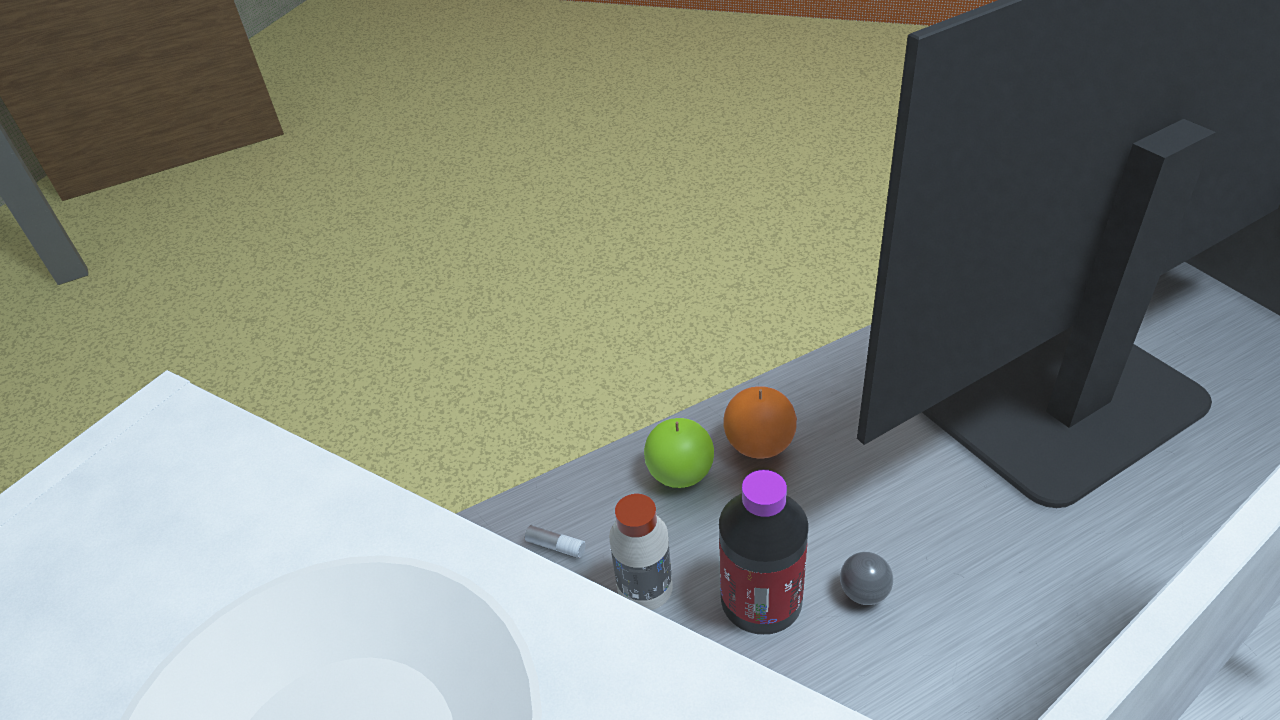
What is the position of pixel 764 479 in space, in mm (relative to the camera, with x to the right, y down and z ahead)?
(85, 82, 630)

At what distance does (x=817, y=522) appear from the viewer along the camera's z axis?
2.514ft

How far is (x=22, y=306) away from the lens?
2.681m

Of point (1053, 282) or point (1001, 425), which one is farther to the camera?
point (1001, 425)

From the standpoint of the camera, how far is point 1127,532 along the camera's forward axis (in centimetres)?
73.6

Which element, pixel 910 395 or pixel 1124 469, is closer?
pixel 910 395

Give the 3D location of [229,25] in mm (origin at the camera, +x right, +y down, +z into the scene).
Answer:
(-1361, -1109, 3043)

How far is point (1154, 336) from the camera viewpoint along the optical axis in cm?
89.8

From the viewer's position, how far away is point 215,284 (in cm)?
268.9

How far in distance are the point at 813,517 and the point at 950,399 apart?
185mm

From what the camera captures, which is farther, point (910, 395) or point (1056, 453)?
point (1056, 453)

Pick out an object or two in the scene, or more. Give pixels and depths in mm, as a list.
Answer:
- ball [866, 578]: 682 mm
- bottle [762, 555]: 630 mm

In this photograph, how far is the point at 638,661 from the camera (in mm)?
326

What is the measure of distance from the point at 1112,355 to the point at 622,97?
2.795 metres

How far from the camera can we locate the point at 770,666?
2.215 ft

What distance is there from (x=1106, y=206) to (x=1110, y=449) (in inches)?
8.99

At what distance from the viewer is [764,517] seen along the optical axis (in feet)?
2.053

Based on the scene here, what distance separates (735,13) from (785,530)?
3.571 metres
